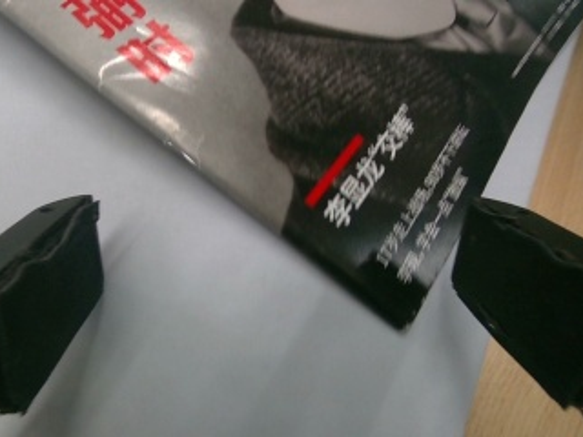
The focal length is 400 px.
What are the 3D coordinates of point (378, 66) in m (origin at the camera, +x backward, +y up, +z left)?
(-0.145, 0.055, -0.031)

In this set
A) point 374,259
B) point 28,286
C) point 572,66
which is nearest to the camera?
point 28,286

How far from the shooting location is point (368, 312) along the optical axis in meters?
0.117

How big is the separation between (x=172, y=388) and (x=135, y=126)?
7.6cm

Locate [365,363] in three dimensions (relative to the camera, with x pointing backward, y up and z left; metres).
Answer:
(-0.110, -0.039, -0.020)

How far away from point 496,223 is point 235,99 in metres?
0.081

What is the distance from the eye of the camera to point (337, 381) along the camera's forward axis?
0.105 metres

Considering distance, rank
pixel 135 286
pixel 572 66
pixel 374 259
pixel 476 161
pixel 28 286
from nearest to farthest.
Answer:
pixel 28 286 < pixel 135 286 < pixel 374 259 < pixel 476 161 < pixel 572 66

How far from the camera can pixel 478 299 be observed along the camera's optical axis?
0.097m

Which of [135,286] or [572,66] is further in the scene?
[572,66]

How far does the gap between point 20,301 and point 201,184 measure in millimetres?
65

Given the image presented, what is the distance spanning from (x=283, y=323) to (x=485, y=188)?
0.088m

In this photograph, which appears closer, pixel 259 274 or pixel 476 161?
pixel 259 274

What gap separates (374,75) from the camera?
143 millimetres

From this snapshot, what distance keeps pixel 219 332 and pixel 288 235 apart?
34 millimetres

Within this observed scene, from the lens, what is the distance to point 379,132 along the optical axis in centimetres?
13.5

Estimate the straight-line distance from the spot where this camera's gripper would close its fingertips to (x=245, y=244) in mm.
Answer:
14

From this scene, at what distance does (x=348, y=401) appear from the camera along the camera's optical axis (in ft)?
0.342

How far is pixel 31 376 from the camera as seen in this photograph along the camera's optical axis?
0.196ft

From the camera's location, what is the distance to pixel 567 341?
2.80 inches

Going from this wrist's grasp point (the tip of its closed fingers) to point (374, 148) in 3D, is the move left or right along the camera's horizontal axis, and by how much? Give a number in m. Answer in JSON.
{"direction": "right", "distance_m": 0.028}

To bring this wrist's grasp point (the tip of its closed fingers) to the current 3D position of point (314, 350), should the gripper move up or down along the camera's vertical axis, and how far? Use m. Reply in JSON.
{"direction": "down", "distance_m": 0.033}

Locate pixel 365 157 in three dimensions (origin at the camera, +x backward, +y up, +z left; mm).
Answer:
(-130, 20, -23)

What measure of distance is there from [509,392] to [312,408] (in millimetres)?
67

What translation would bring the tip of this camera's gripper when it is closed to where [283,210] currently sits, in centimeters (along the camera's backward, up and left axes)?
(-0.5, 0.4, 0.2)

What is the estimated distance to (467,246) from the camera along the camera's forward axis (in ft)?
0.334

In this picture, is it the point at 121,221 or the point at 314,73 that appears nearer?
the point at 121,221
